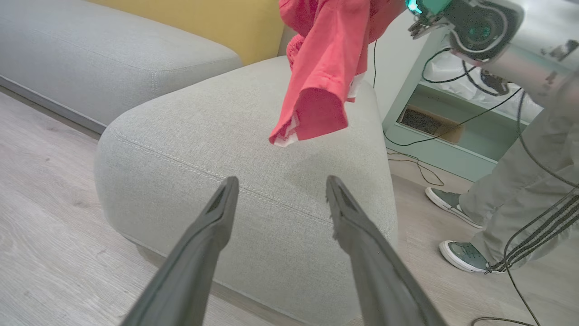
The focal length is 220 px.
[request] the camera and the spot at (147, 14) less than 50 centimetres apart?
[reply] Nope
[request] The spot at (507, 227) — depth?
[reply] 65.2 centimetres
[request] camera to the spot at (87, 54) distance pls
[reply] 63.1 centimetres
